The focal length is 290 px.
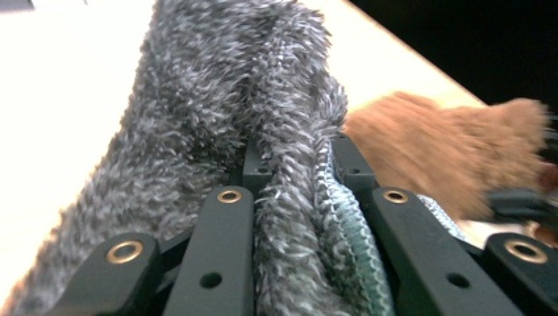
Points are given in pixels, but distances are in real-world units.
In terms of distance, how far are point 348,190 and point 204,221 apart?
1.58 inches

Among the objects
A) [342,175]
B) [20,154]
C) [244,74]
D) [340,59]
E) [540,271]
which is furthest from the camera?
[340,59]

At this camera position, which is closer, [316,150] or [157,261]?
[157,261]

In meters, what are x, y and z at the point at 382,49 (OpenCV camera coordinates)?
(0.168, -0.177, 0.463)

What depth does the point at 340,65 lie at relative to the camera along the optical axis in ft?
1.326

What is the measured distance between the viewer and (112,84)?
11.28 inches

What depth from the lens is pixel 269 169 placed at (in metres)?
0.089

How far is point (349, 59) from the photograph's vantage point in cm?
41.8

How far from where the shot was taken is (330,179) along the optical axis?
84mm

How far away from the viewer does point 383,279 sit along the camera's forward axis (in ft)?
0.201

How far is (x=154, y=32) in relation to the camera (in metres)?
0.117

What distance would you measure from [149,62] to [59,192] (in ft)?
0.533

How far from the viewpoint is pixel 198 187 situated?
111 millimetres

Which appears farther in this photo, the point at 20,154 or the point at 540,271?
the point at 20,154

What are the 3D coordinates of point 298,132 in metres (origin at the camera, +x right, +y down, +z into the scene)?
(0.006, -0.008, 0.092)

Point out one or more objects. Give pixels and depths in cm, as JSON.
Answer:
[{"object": "grey fleece garment", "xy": [217, 111], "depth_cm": 10.8}]

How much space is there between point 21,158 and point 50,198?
4.6 cm
